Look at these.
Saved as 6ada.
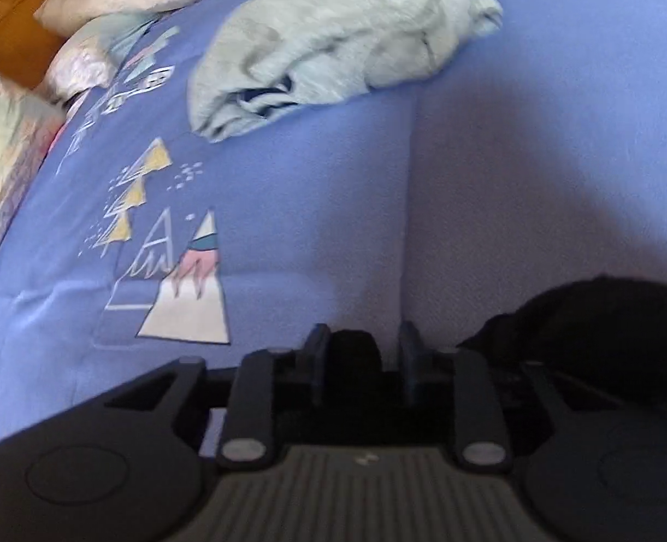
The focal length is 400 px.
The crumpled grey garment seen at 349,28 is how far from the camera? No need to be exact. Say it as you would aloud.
two hundred fifty-four millimetres
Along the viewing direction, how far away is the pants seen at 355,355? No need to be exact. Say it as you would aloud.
one hundred thirty-two millimetres
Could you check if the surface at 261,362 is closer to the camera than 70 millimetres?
no
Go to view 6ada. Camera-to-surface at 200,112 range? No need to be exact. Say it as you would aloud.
two hundred eighty-eight millimetres
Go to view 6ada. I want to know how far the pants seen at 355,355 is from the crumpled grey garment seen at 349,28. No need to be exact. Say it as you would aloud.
two hundred thirty millimetres
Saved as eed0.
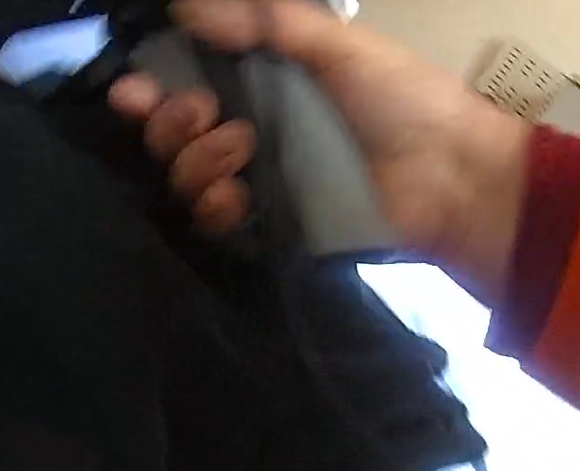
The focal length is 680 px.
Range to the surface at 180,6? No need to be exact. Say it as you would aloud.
two hundred thirty-four millimetres
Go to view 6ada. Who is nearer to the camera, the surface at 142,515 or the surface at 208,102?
the surface at 142,515
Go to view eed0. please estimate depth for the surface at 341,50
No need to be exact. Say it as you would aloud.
two hundred thirty-five millimetres
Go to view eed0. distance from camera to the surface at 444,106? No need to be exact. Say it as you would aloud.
two hundred thirty-nine millimetres
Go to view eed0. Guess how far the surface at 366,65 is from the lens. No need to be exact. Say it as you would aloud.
two hundred thirty-seven millimetres
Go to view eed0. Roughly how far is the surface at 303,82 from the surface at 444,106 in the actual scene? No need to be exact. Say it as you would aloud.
fifty millimetres
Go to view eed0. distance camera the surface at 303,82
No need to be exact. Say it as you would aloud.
two hundred thirty-three millimetres
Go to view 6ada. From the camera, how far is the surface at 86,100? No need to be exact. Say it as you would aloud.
six hundred fifty-seven millimetres
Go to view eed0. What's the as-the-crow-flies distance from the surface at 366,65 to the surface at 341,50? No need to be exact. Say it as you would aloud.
ten millimetres
